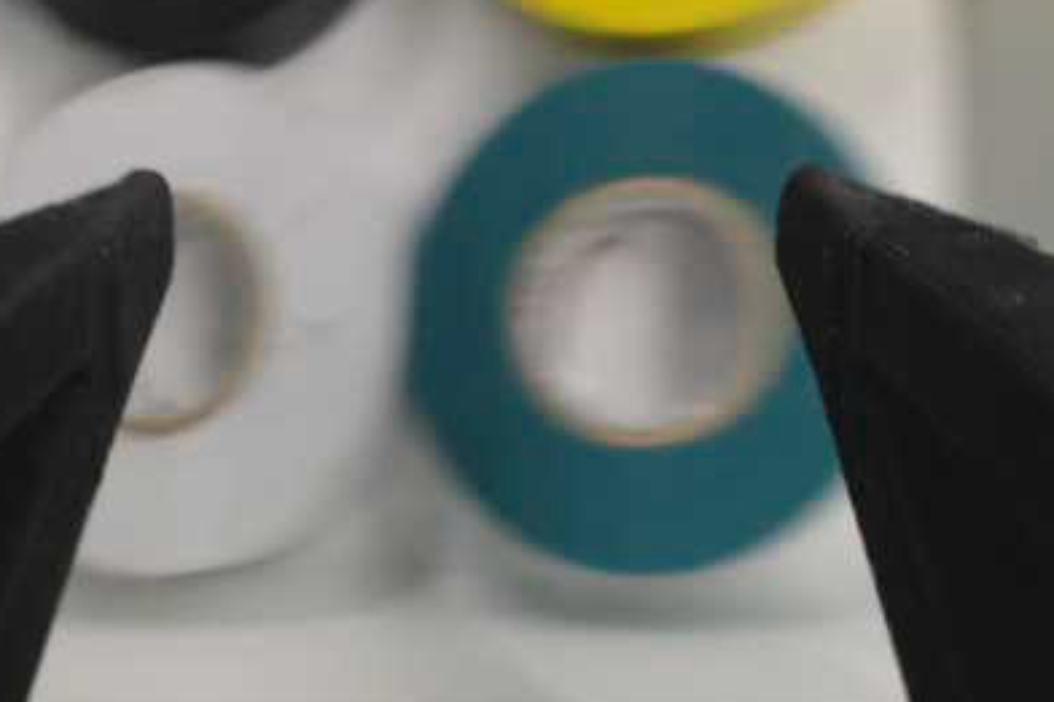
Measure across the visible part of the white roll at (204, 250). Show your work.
Physical span ~ 7.8 cm
Endpoints: (154, 71), (287, 545)
Apparent span = sqrt((287 - 154)**2 + (545 - 71)**2) = 492 px
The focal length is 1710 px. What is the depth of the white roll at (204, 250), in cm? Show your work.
Depth = focal length * physical span / apparent span = 1710 * 7.8 / 492 = 27.1 cm
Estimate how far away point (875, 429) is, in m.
0.139
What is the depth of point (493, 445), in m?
0.238
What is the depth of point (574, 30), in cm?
24.9
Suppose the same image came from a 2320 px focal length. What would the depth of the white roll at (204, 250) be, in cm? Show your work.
Depth = focal length * physical span / apparent span = 2320 * 7.8 / 492 = 36.8 cm
